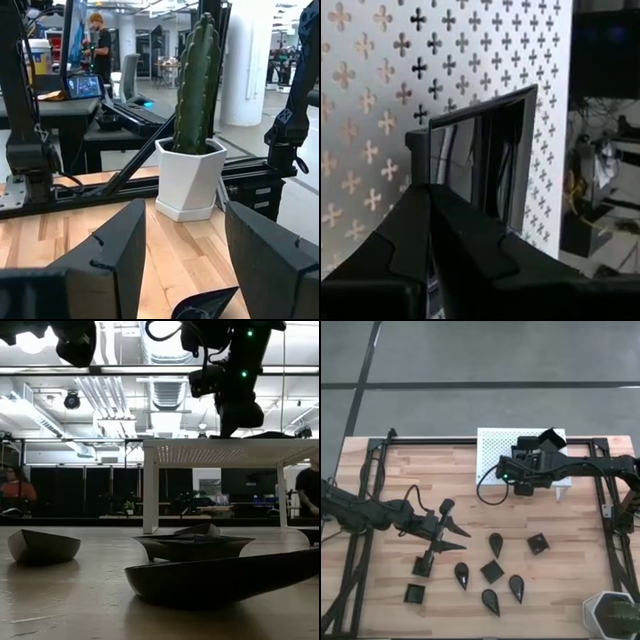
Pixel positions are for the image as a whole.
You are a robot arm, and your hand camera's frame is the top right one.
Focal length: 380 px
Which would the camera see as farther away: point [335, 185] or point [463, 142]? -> point [463, 142]
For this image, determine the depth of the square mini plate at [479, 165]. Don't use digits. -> fourteen centimetres
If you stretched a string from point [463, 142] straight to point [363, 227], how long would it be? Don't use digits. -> four centimetres
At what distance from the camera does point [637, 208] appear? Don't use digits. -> three hundred twenty-two centimetres
